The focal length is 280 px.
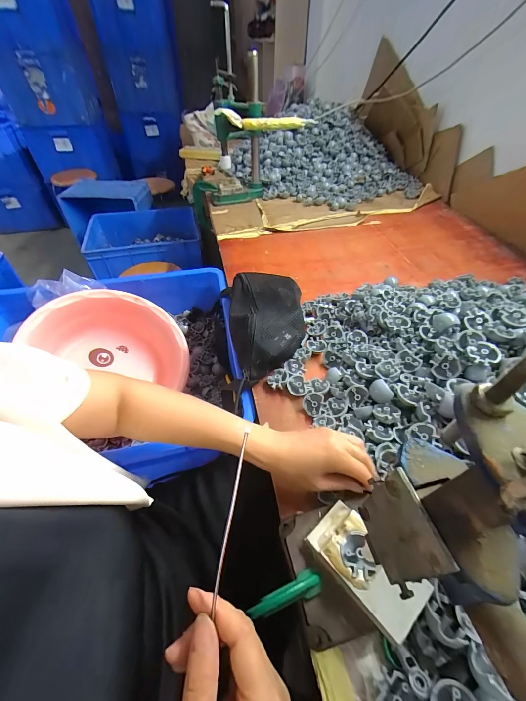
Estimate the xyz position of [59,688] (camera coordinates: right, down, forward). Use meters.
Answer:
(-0.118, 0.196, 0.164)

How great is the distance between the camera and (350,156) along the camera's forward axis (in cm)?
126.7

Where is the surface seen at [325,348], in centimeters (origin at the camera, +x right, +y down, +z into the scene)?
(11.9, -0.3, 54.0)

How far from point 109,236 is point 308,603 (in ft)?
7.094

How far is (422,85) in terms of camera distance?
3.739ft

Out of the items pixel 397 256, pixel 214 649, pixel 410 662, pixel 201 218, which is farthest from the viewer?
pixel 201 218

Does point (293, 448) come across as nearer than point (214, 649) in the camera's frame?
No

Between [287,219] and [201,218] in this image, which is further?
[201,218]

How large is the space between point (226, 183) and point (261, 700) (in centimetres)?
132.1

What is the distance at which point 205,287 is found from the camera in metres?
0.821

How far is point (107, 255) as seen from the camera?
1453 millimetres

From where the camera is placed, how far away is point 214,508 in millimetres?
418

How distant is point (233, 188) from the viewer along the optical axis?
3.692 feet

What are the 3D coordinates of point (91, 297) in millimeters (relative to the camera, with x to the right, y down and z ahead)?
(-404, -125, 663)

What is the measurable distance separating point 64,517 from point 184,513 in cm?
25.9

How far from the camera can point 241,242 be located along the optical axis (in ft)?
2.912

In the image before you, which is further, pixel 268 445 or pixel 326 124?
pixel 326 124

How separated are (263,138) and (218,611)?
1658mm

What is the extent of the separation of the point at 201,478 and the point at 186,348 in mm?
339

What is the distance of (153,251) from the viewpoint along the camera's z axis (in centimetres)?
148.6

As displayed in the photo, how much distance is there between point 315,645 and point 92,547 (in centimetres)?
24.4

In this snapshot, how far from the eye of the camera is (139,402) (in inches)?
13.61

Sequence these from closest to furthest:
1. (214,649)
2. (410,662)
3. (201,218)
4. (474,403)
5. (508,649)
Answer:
1. (474,403)
2. (508,649)
3. (214,649)
4. (410,662)
5. (201,218)
